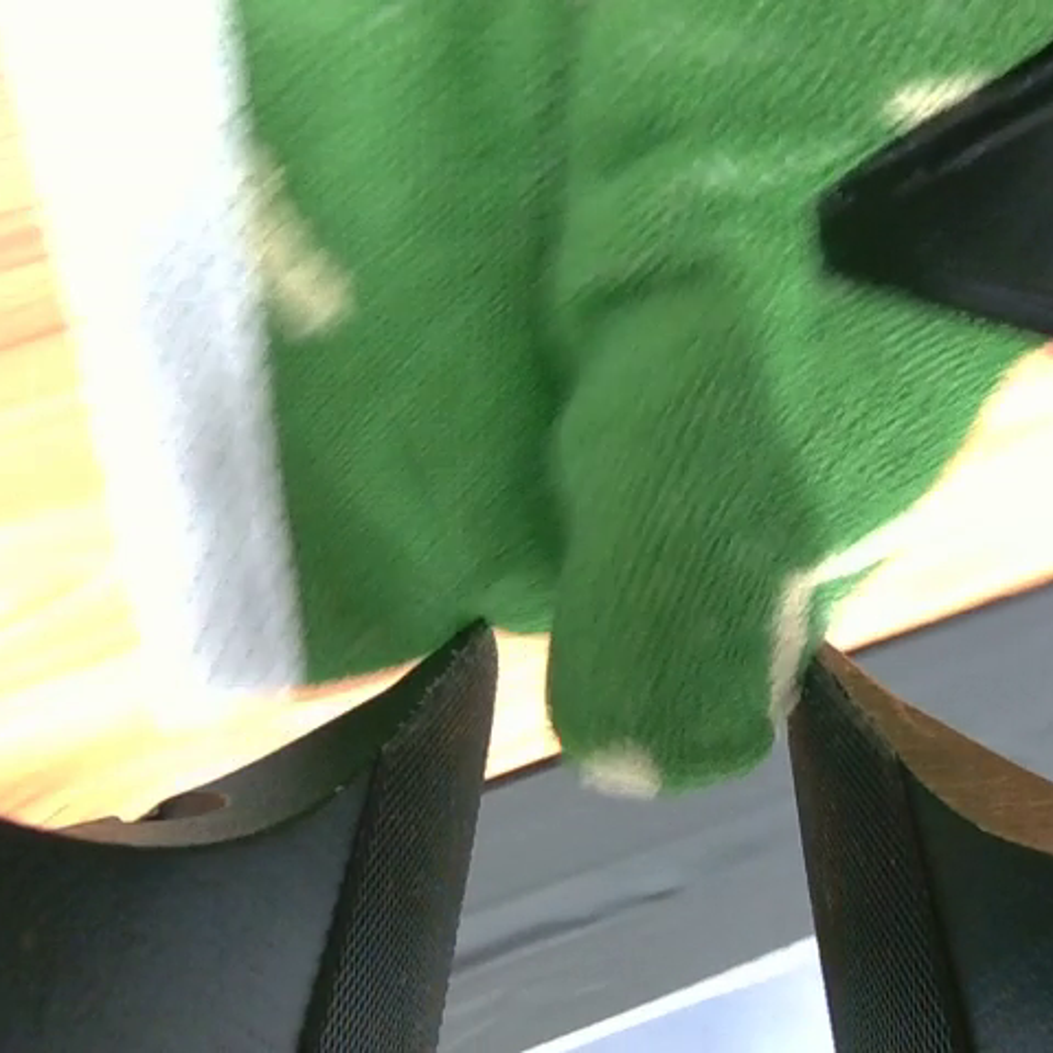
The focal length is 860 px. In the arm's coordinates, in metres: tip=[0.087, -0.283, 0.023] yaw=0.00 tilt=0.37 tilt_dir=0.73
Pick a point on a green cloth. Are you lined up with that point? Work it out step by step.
Green cloth: pixel (591, 406)
Spot straight below the gripper: (614, 588)
Gap right in the image ≈ -0.010 m
Gap up in the image ≈ 0.055 m
Image right, in the arm's axes = (cos(yaw), sin(yaw)) = (cos(0.00), sin(0.00)) = (1.000, 0.000)
Image up, in the arm's axes = (-sin(yaw), cos(yaw)) = (0.000, 1.000)
Move = gap right × image right + gap up × image up = -0.010 × (1.000, 0.000) + 0.055 × (0.000, 1.000) = (-0.010, 0.055) m
New position = tip + move = (0.087, -0.283) + (-0.010, 0.055) = (0.077, -0.228) m
Length of the move = √((-0.010)² + 0.055²) = 0.056 m
Lined up (within 0.02 m)? 0.056 ≥ 0.02, so no
